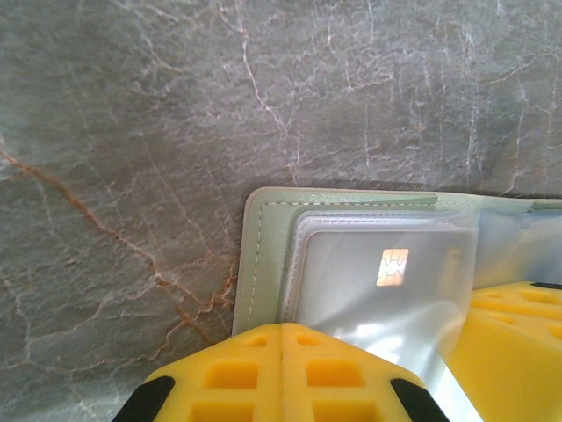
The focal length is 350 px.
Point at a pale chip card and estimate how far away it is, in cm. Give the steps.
Location: (385, 273)
Edges: (388, 285), (396, 248)
Apparent span = √((396 − 388)² + (285 − 248)²) = 38 px
Real span ≈ 1.1 cm
Distance from the camera = focal length × real span / apparent span = 350 × 1.1 / 38 = 10.1 cm
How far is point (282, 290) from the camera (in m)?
0.090
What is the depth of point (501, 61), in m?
0.096
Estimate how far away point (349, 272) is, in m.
0.093
